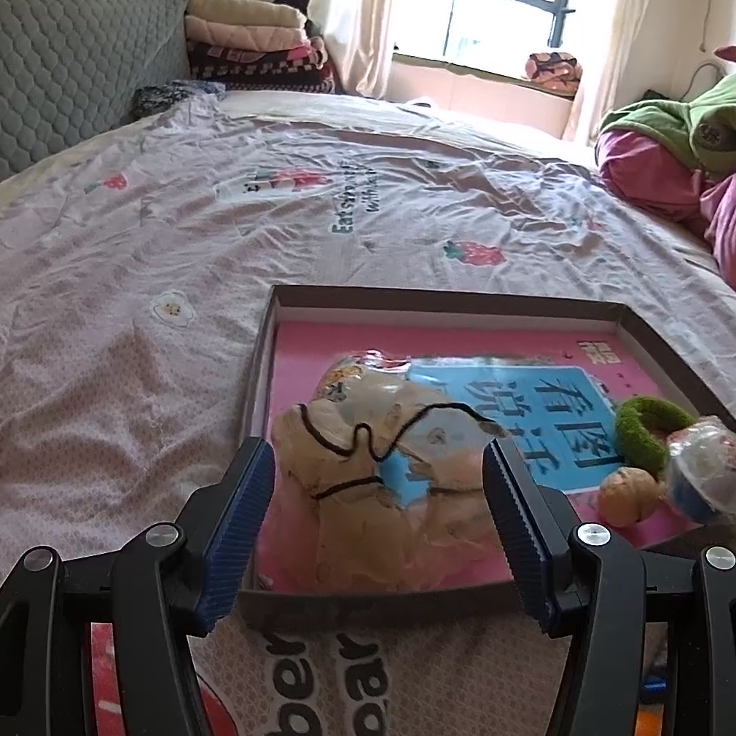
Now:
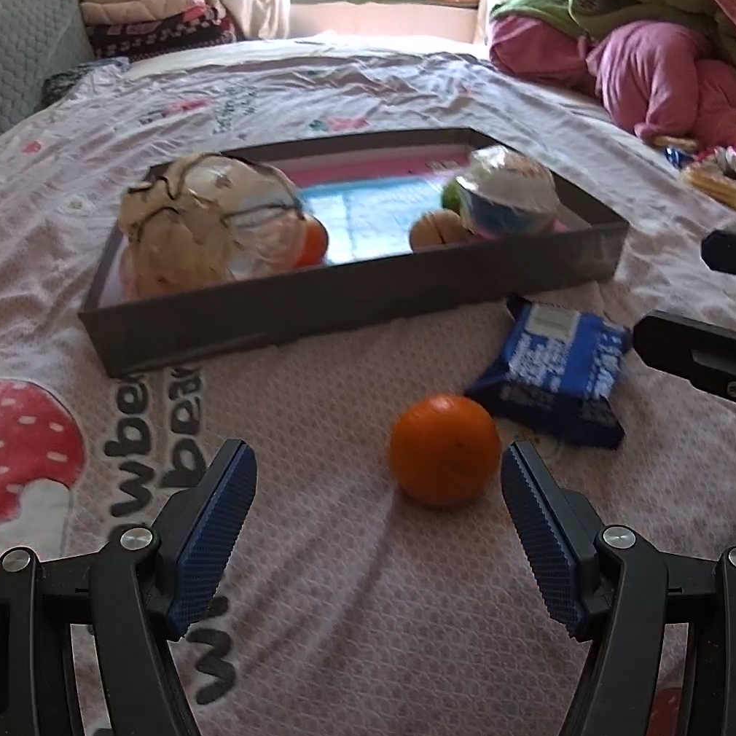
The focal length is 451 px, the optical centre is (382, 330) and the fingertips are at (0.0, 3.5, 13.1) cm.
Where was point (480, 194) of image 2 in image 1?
[701, 492]
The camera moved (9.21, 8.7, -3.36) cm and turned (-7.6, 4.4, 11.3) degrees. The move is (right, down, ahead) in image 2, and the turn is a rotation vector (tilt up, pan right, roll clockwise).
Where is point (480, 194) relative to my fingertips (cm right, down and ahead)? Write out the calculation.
Same point in image 1: (701, 492)
Lens distortion: too large to triangulate
Depth by eye ~ 20.2 cm
Right of the camera ~ 4.6 cm
Down from the camera ~ -6.4 cm
Offset = (right, down, depth) - fingertips = (4.6, -6.4, 20.2) - (0.0, 3.5, 13.1) = (4.6, -9.9, 7.1) cm
Between the fingers? no
